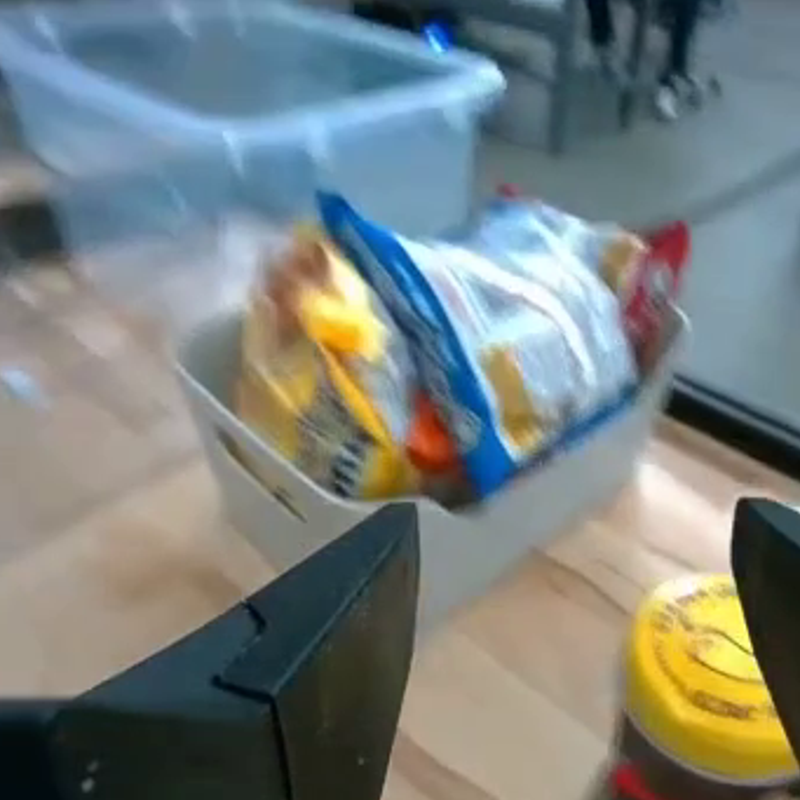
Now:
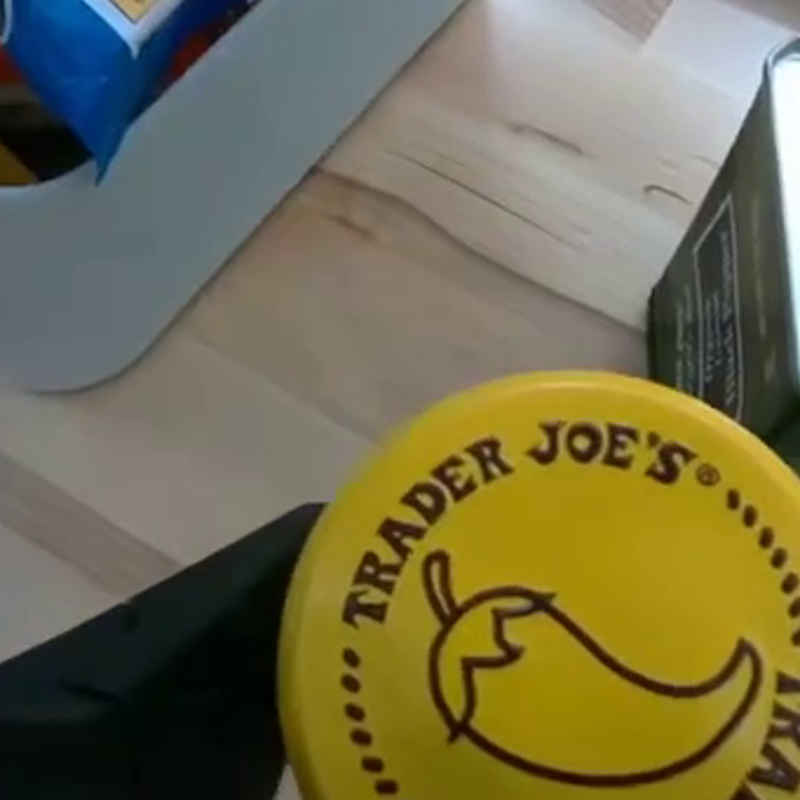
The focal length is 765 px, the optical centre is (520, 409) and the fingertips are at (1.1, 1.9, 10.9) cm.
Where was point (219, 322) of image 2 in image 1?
[474, 624]
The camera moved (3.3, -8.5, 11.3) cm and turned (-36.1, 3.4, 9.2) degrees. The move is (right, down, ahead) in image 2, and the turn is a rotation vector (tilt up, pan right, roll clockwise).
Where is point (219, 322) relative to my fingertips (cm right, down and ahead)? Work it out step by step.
In image 1: (474, 624)
Lens distortion: small
With the camera's turn undone = (474, 624) rotated by (36.1, -3.4, -9.2) degrees = (421, 135)
Disparity in x = 421 - 219 = 202 px
Pixels from centre = 421 - 520 = -99 px
Depth = (focal length * move right - pixels from centre * move ahead) / disparity = (765 * 3.3 - (-99) * 11.3) / 202 = (2524.5 - (-1118.7)) / 202 = 3643.2 / 202 = 18.0 cm
Right of the camera = (x - centre x) * depth / focal length = (219 - 520) * 18.0 / 765 = -7.1 cm
Down from the camera = (y - centre y) * depth / focal length = (322 - 409) * 18.0 / 765 = -2.0 cm
From the fingertips = (right, down, depth) - fingertips = (-7.1, -2.0, 18.0) - (1.1, 1.9, 10.9) = (-8.2, -3.9, 7.1) cm
Would the fingertips close on that exact spot? no
